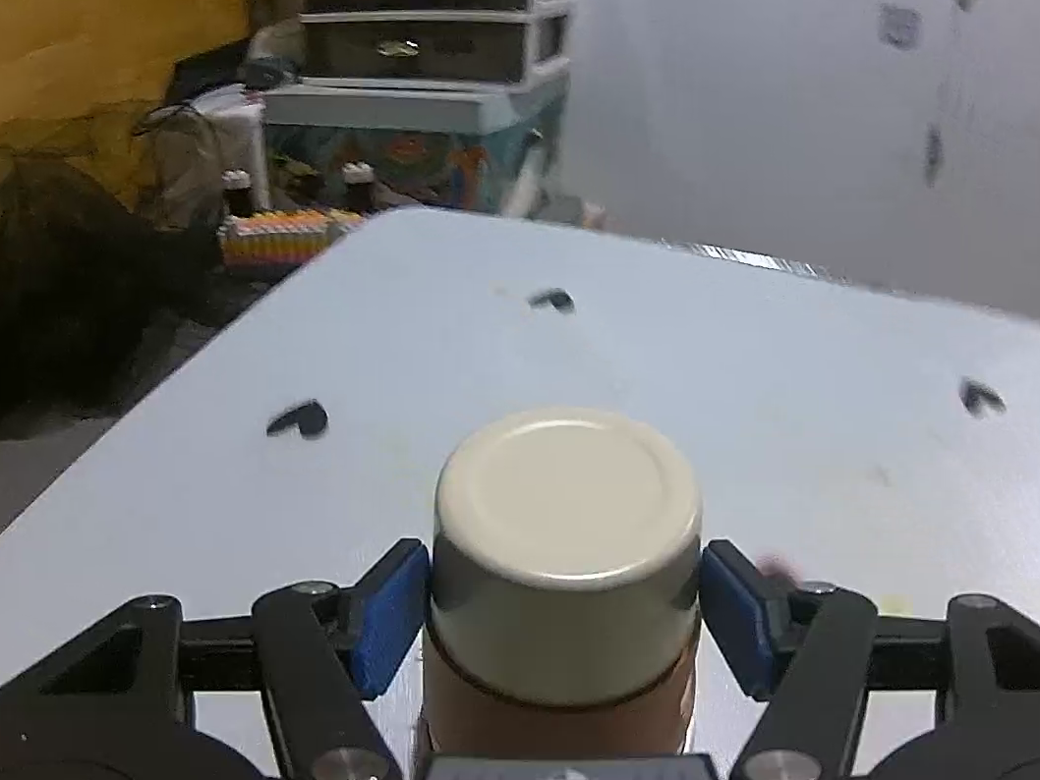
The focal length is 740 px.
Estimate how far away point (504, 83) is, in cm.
82.4
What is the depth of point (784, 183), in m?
0.994
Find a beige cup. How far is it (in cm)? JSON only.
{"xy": [564, 560], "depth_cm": 11.8}
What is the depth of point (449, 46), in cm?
80.9
